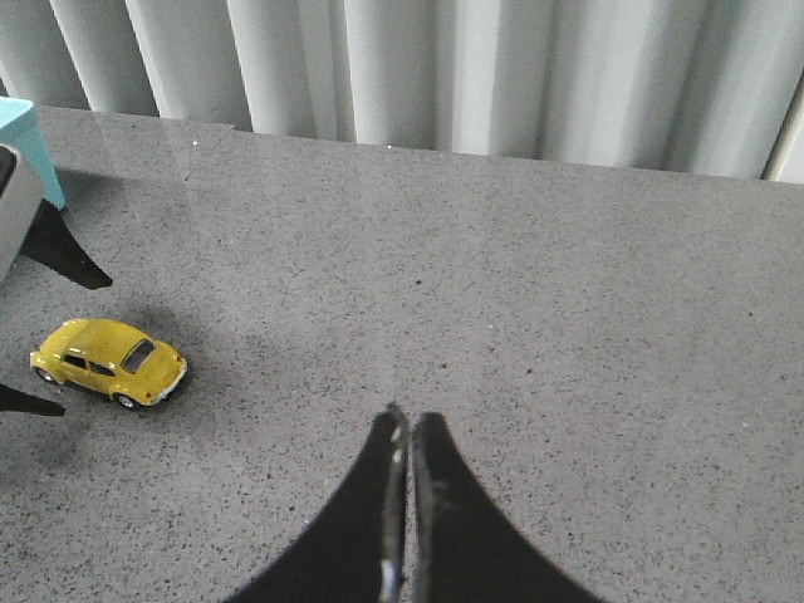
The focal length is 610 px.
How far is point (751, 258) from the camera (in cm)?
51.9
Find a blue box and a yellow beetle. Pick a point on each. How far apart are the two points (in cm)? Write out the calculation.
Blue box: pixel (20, 132), depth ≈ 52.0 cm
Yellow beetle: pixel (102, 354), depth ≈ 40.4 cm
Gap across the image ≈ 21.4 cm
Depth gap = 52.0 - 40.4 = 11.6 cm
Distance = sqrt(gap across the image^2 + depth gap^2) = sqrt(21.4^2 + 11.6^2) = 24.3 cm
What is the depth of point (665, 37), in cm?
55.3
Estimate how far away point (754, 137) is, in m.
0.587
